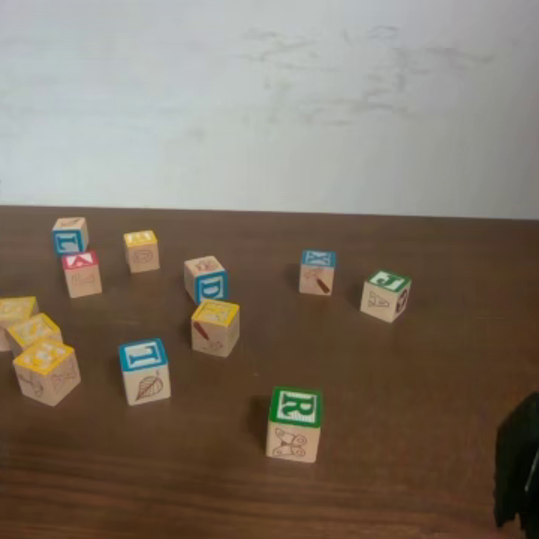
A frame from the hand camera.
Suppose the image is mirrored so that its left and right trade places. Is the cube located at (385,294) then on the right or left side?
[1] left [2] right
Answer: 1
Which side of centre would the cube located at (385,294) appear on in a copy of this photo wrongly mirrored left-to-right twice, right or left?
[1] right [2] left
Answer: 1
